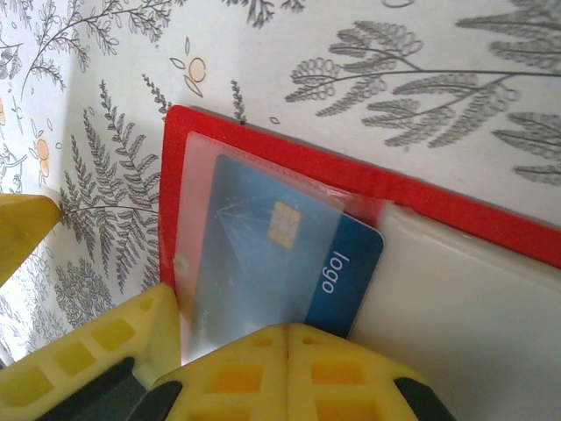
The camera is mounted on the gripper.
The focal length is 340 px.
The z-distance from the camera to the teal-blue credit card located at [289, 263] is 9.4 centimetres.
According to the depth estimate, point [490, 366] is 7.0 centimetres from the camera.
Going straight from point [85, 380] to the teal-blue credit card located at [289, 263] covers 6.0 centimetres.
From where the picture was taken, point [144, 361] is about 9.5 centimetres away.
